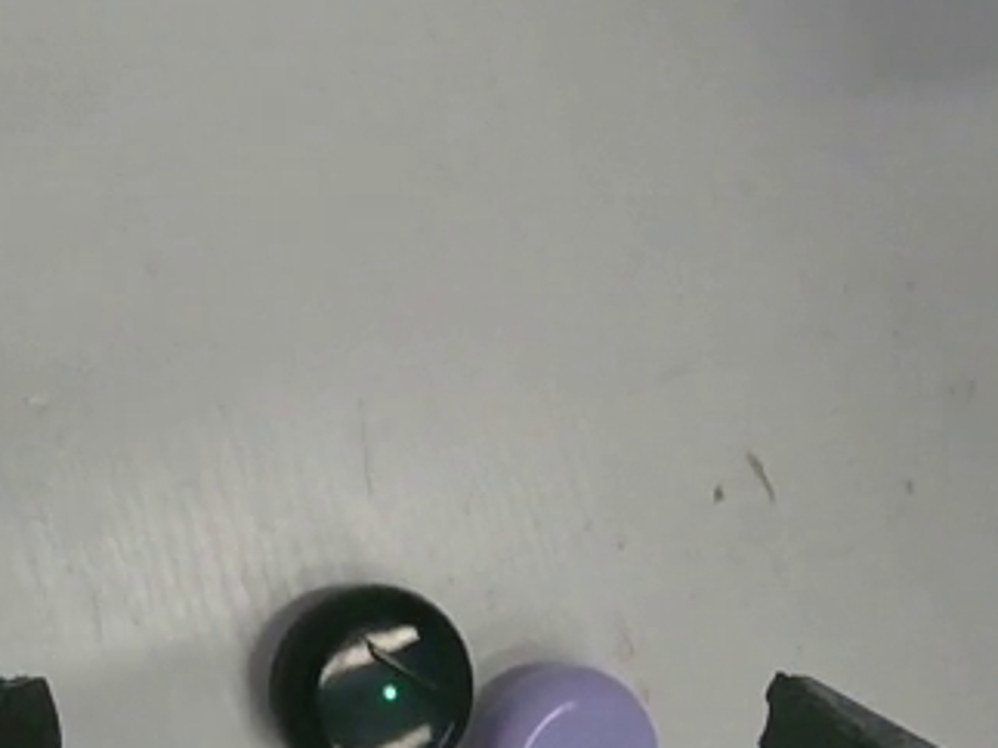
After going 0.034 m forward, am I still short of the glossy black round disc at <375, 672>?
yes

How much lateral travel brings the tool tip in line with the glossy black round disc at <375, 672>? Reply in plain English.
0.007 m to the left, more or less.

